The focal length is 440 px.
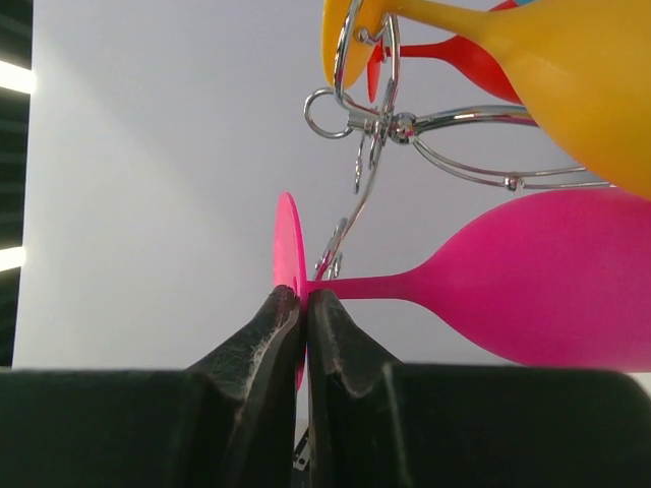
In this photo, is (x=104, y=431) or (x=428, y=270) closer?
(x=104, y=431)

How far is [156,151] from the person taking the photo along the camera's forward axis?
2.392ft

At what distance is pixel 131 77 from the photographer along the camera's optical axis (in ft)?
2.361

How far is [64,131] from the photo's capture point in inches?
29.43

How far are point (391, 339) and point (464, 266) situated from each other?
58.9 cm

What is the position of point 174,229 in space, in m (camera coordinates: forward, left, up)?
(0.743, 0.259, 0.025)

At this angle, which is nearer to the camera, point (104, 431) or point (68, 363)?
point (104, 431)

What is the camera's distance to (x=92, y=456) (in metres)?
0.029

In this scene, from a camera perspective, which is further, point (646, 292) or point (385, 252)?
point (385, 252)

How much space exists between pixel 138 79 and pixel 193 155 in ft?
0.515

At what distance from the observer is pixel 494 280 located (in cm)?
16.0

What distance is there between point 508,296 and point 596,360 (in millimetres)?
39

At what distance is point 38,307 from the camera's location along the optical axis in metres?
0.804

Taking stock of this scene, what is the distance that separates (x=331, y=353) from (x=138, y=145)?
74.2 cm

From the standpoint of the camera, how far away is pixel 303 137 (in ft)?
2.290

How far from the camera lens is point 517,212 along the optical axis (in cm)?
17.0

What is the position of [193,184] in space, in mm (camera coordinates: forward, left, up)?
(729, 221, 100)

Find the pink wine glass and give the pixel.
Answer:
(596, 280)
